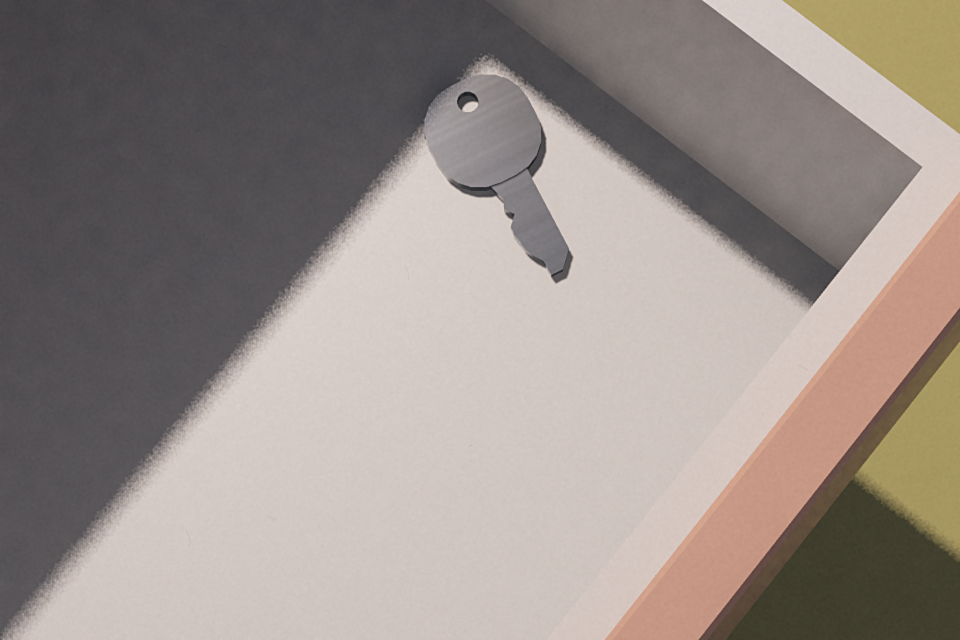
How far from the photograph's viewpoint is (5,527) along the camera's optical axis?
0.64 m

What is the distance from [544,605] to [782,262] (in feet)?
0.26

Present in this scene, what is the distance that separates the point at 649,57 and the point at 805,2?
197 millimetres

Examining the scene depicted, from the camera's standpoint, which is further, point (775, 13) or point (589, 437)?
point (589, 437)

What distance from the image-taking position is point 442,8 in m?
0.66

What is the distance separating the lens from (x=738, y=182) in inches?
25.37

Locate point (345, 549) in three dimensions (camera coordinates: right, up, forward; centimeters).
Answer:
(-2.5, -4.2, 63.8)

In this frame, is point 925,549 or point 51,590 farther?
point 925,549

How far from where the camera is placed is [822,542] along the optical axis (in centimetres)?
77.8

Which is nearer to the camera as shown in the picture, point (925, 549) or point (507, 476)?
point (507, 476)

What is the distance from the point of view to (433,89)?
2.151 ft

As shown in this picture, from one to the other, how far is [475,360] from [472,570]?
39 millimetres

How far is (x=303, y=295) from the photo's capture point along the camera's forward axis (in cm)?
64.8

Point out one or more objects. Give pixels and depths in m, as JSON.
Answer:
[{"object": "key", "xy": [496, 157], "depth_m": 0.650}]

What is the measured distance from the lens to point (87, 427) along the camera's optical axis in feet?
2.11

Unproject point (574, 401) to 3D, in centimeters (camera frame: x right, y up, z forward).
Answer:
(1.7, -1.5, 64.3)

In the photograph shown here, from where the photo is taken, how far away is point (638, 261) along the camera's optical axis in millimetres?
649

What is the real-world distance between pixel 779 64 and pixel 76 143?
153 millimetres
